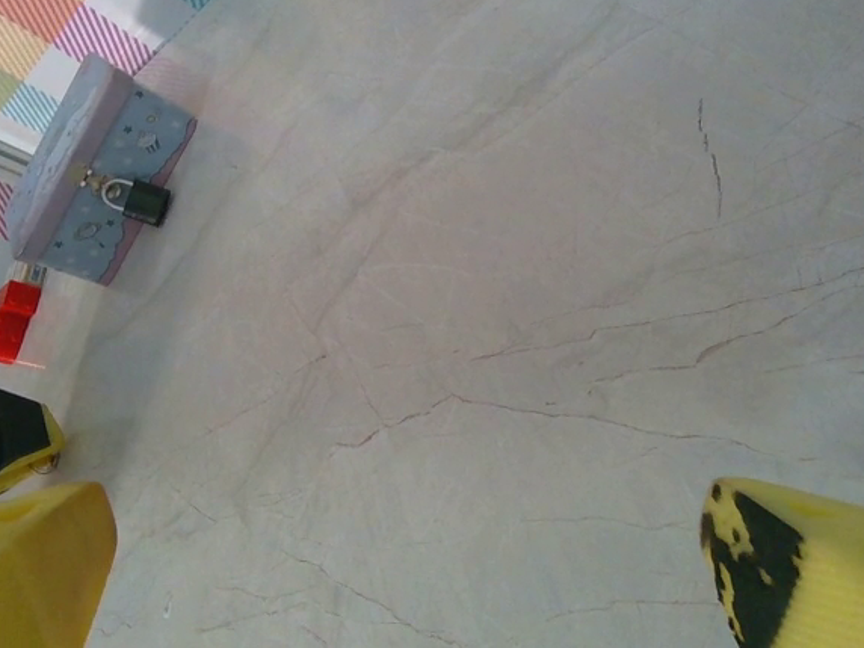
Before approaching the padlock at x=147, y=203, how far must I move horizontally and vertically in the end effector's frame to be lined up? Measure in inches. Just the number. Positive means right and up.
(-8.0, -3.0)
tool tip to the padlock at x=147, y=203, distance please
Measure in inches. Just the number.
17.5
